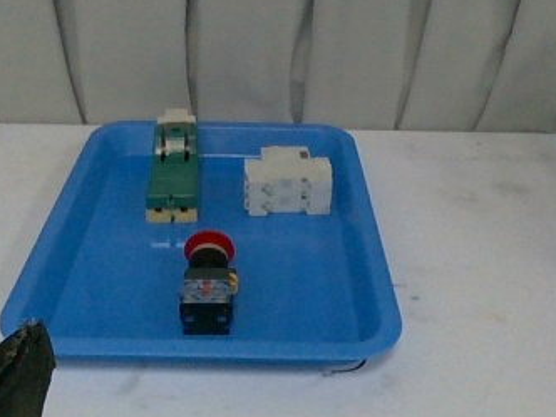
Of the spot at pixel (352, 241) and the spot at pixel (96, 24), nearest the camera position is the spot at pixel (352, 241).
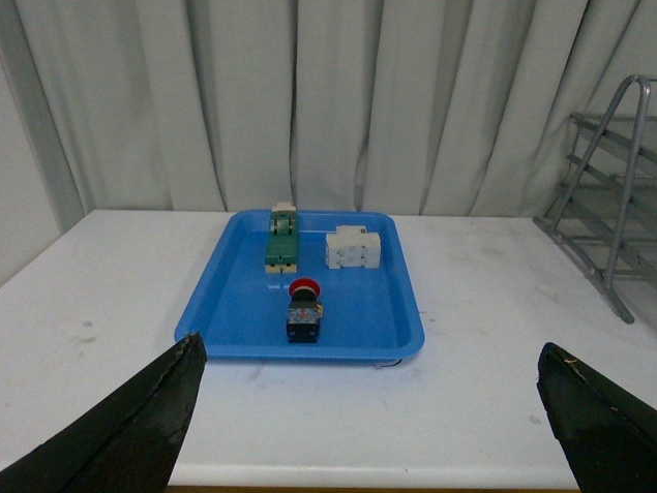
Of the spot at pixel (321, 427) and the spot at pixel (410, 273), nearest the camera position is the spot at pixel (321, 427).
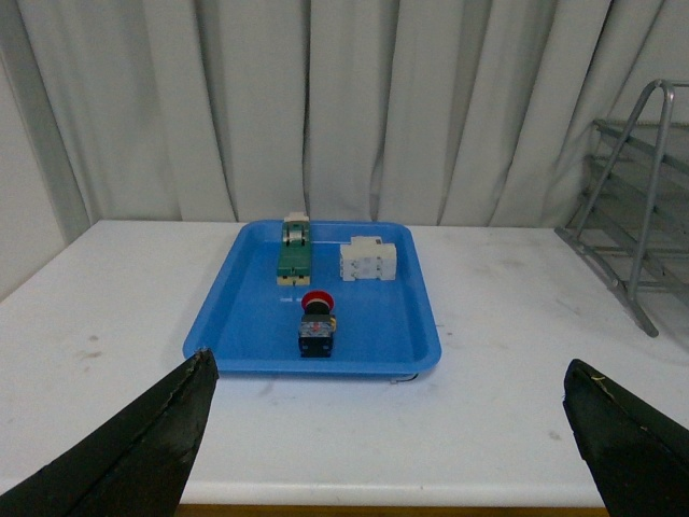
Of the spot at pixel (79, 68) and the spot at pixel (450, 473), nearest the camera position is the spot at pixel (450, 473).
